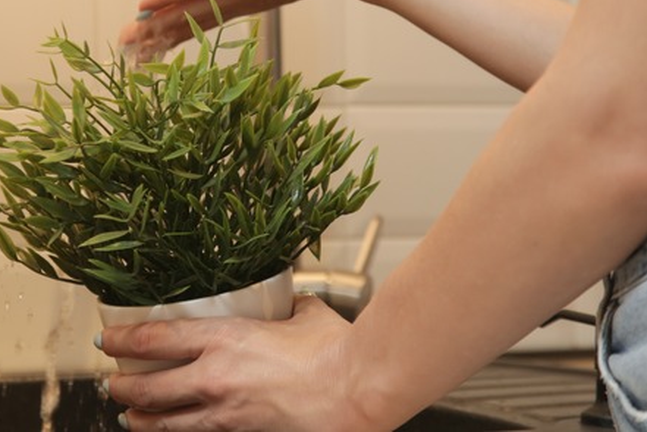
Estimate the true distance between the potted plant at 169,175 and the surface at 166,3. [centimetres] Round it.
The 3D distance between the potted plant at 169,175 and the surface at 166,3 comes to 22 centimetres.
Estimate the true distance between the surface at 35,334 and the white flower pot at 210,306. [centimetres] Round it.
The 3D distance between the surface at 35,334 and the white flower pot at 210,306 comes to 53 centimetres.
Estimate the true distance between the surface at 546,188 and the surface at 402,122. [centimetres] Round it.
The 3D distance between the surface at 546,188 and the surface at 402,122 comes to 70 centimetres.
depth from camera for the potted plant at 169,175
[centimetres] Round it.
The z-distance from the camera to the potted plant at 169,175 is 82 centimetres.
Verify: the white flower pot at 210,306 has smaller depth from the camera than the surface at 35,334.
yes
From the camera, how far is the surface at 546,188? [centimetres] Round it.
Looking through the camera, the surface at 546,188 is about 75 centimetres away.
